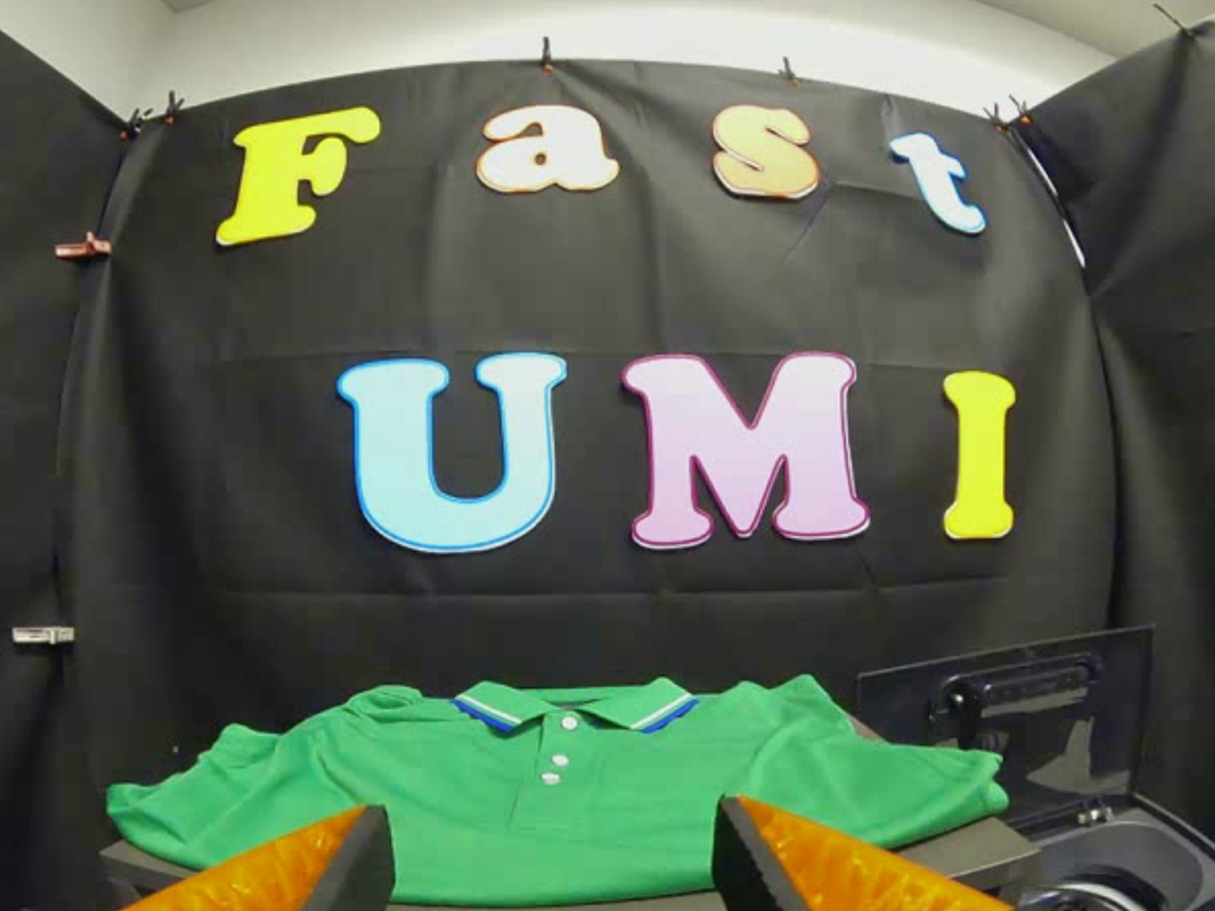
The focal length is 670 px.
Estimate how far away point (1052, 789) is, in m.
0.482
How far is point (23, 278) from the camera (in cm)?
75.1
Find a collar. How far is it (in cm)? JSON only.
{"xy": [641, 708], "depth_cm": 41.3}
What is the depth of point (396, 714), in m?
0.442
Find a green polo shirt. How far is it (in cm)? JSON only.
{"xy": [549, 789], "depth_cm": 31.7}
